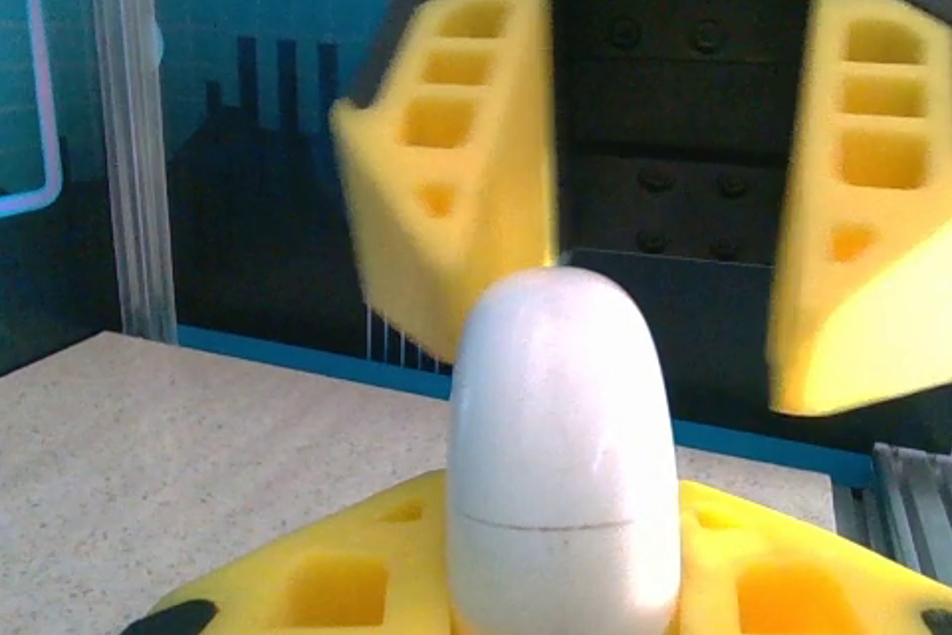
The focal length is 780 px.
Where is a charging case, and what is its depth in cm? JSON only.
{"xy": [558, 501], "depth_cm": 5.8}
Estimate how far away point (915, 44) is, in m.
0.108
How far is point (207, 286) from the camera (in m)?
0.805
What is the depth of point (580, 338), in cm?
6.5
